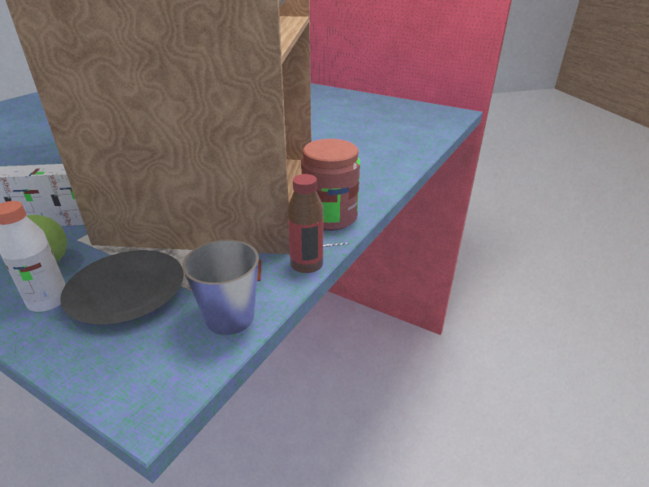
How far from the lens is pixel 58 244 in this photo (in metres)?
0.604

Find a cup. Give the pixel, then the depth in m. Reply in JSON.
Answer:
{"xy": [224, 298], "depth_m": 0.479}

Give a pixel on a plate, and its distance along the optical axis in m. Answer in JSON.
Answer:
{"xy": [122, 286], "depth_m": 0.586}

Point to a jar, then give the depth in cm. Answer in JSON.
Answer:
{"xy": [334, 179], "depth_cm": 65.1}

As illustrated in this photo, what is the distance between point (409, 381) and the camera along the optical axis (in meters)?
1.471

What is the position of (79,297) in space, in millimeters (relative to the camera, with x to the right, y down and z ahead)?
(-303, 67, 559)

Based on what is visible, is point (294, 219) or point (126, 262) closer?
point (294, 219)

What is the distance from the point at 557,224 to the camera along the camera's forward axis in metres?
2.269

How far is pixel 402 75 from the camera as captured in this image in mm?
1245

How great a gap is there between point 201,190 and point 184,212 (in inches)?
1.81

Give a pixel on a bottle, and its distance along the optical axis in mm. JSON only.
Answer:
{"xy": [306, 226], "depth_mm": 575}

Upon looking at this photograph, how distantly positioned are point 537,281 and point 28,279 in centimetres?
185.1

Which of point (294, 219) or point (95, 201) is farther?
point (95, 201)

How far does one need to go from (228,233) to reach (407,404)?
996 millimetres

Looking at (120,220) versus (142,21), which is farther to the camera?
(120,220)

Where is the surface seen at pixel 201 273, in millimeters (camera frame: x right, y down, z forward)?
(-144, 36, 528)

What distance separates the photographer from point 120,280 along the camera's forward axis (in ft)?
1.957

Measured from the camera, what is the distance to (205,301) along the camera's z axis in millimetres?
486

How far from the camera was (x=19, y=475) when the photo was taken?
47.73 inches

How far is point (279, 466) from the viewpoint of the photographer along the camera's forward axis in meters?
1.234

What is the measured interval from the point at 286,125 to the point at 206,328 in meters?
0.474
